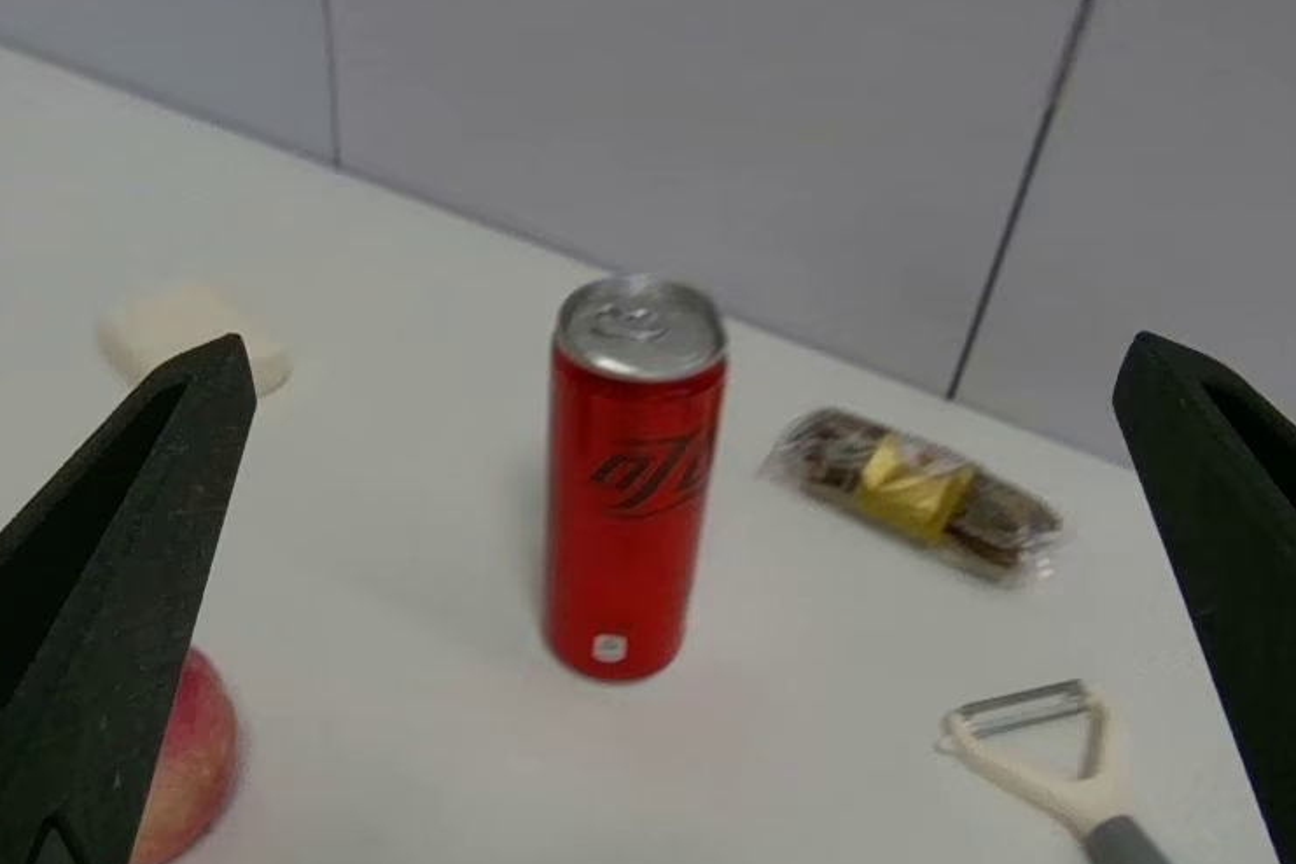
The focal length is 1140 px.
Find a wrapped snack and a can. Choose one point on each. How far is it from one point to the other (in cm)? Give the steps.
Wrapped snack: pixel (915, 492), depth ≈ 48.8 cm
Can: pixel (635, 520), depth ≈ 36.8 cm
Gap across the image ≈ 12.6 cm
Depth gap = 48.8 - 36.8 = 12.0 cm
Distance = √(gap across the image² + depth gap²) = √(12.6² + 12.0²) = 17.4 cm
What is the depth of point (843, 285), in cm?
57.8
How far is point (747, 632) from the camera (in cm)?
45.4
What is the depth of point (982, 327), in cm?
55.0
